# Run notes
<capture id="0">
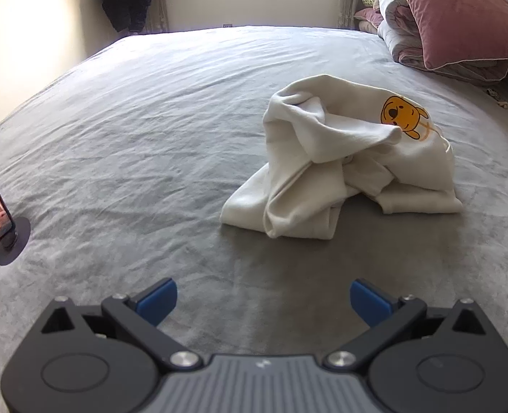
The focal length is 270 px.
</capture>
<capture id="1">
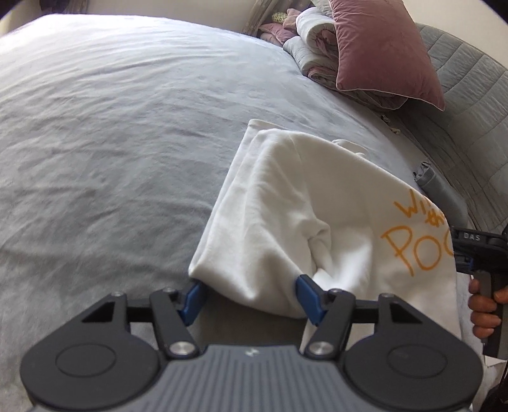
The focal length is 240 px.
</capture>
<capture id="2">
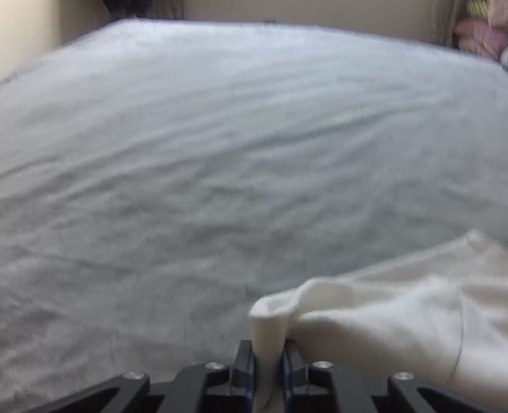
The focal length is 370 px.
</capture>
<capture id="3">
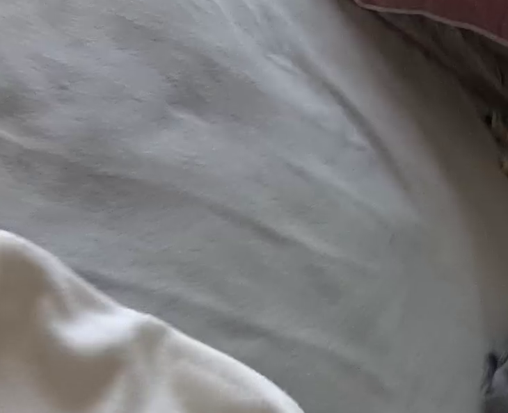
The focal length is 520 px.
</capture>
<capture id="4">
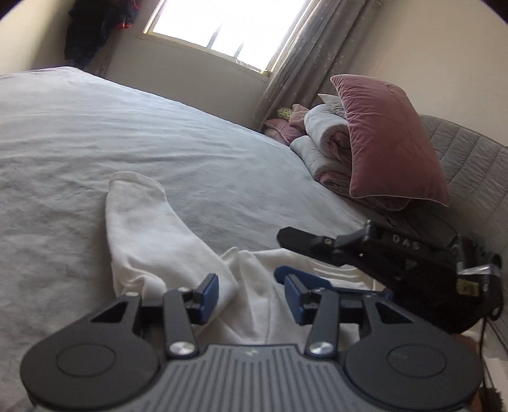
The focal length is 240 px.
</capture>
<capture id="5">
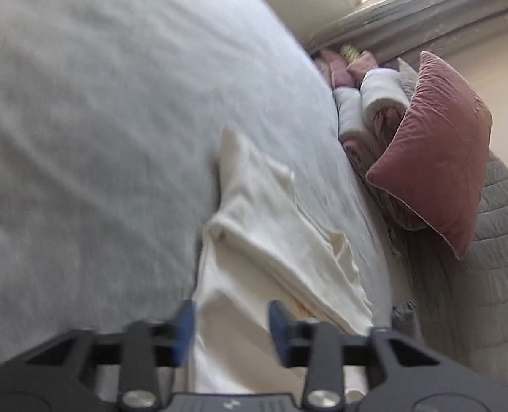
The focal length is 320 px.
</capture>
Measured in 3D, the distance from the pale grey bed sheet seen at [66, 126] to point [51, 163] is 30 mm.
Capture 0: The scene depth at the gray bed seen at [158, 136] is 406 mm.
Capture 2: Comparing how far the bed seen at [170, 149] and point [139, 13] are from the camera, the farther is point [139, 13].
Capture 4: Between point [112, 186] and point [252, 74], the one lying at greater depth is point [252, 74].
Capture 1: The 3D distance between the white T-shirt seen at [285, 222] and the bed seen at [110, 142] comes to 188 mm.
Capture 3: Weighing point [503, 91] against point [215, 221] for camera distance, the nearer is point [215, 221].
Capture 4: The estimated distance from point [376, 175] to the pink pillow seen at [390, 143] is 132 mm.
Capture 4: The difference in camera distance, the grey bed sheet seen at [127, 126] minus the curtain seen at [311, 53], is -1375 mm.
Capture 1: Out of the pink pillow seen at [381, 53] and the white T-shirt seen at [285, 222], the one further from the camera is the pink pillow.
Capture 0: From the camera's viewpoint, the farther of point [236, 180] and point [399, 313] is point [236, 180].
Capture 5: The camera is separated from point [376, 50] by 2049 mm.
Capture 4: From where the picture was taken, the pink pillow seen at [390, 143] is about 673 mm away.
